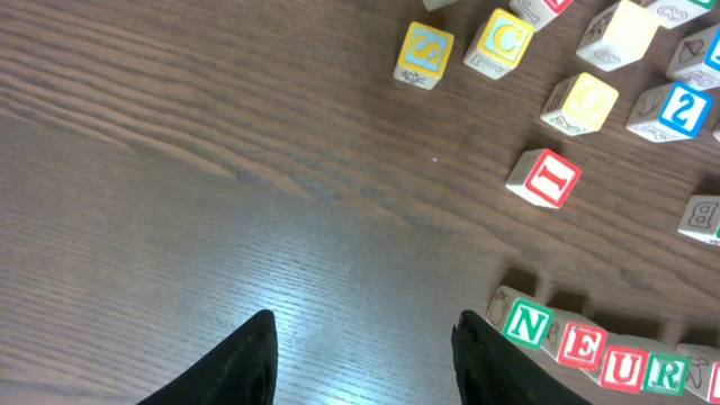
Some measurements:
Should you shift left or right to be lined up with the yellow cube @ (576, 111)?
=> Right.
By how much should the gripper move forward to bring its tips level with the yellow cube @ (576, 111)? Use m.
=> 0.172 m.
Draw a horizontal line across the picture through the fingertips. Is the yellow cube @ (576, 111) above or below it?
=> Above.
